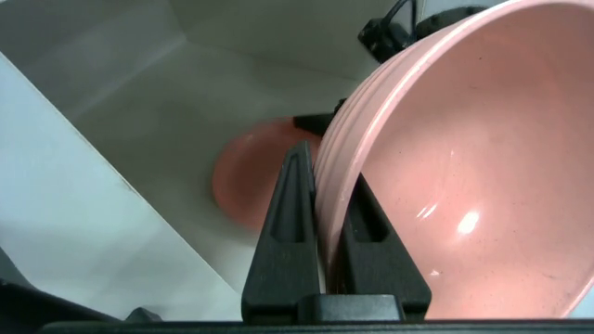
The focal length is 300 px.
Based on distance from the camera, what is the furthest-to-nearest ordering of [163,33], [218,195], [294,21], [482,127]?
[163,33], [294,21], [218,195], [482,127]

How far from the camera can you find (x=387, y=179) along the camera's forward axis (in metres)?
0.174

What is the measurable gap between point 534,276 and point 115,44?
70.6cm

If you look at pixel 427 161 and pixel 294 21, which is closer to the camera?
pixel 427 161

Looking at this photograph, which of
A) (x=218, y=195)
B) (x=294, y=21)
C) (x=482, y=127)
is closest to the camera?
(x=482, y=127)

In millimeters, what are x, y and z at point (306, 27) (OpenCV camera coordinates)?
(17, -243, 511)

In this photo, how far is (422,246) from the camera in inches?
7.44

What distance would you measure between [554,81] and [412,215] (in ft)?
0.328

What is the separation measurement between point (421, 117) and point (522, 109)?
58 mm

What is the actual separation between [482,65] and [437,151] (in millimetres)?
53

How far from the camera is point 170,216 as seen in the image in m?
0.394

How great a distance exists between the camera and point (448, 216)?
0.633 ft

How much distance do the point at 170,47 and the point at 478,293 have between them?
2.402 ft

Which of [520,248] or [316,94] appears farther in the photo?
[316,94]

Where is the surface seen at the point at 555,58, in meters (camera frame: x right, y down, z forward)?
(0.121, -0.053, 0.141)

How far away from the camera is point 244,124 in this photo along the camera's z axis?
499 mm

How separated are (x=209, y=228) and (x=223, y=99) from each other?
0.275 meters

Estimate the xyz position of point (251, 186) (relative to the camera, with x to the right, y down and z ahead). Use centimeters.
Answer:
(-5.8, 1.8, 40.2)

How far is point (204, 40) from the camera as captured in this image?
685 mm

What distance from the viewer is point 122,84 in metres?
0.617

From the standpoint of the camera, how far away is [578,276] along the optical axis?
175 millimetres

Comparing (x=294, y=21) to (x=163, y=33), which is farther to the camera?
(x=163, y=33)

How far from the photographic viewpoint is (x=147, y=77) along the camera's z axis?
2.105 ft
